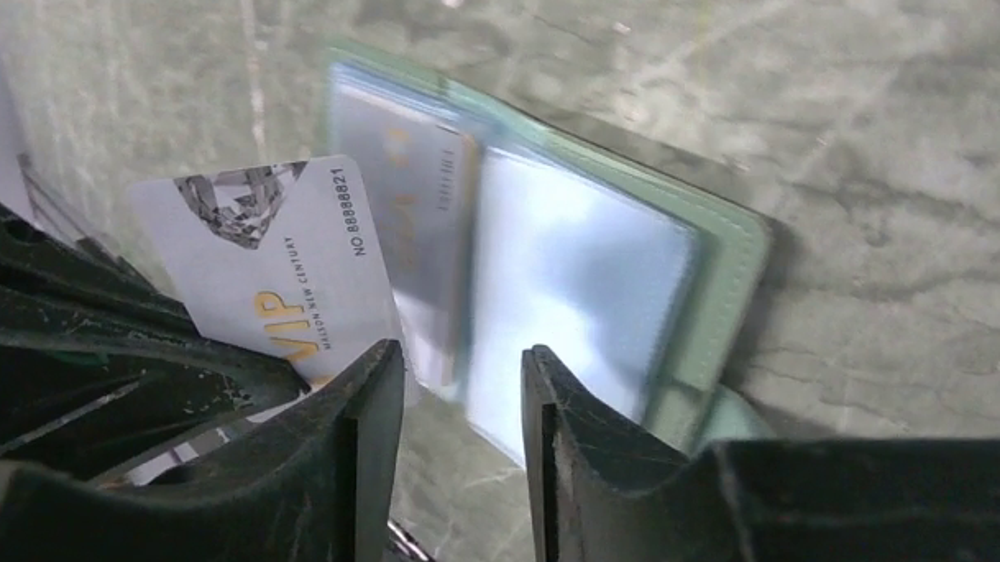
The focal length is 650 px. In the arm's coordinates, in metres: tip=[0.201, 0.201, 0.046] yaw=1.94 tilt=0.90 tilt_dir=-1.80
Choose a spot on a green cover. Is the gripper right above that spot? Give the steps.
Green cover: pixel (734, 234)
Going straight down, the gripper lands at: (558, 306)
Offset right in the picture ≈ 0.040 m
Offset up in the picture ≈ 0.028 m
Picture right, in the arm's axes = (cos(yaw), sin(yaw)) = (cos(1.94), sin(1.94)) = (-0.361, 0.933)
Picture up, in the arm's axes = (-sin(yaw), cos(yaw)) = (-0.933, -0.361)
Move = offset right × picture right + offset up × picture up = 0.040 × (-0.361, 0.933) + 0.028 × (-0.933, -0.361) = (-0.041, 0.027) m
Goal = tip + move = (0.201, 0.201) + (-0.041, 0.027) = (0.160, 0.228) m
Length of the move = √((-0.041)² + 0.027²) = 0.049 m
Lined up (within 0.02 m)? 0.049 ≥ 0.02, so no
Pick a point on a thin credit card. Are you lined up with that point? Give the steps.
Thin credit card: pixel (271, 255)
Going straight down, the gripper lands at: (558, 306)
Offset right in the picture ≈ -0.046 m
Offset up in the picture ≈ 0.016 m
Picture right, in the arm's axes = (cos(yaw), sin(yaw)) = (cos(1.94), sin(1.94)) = (-0.361, 0.933)
Picture up, in the arm's axes = (-sin(yaw), cos(yaw)) = (-0.933, -0.361)
Move = offset right × picture right + offset up × picture up = -0.046 × (-0.361, 0.933) + 0.016 × (-0.933, -0.361) = (0.002, -0.049) m
Goal = tip + move = (0.201, 0.201) + (0.002, -0.049) = (0.203, 0.152) m
Length of the move = √(0.002² + (-0.049)²) = 0.049 m
Lined up (within 0.02 m)? 0.049 ≥ 0.02, so no
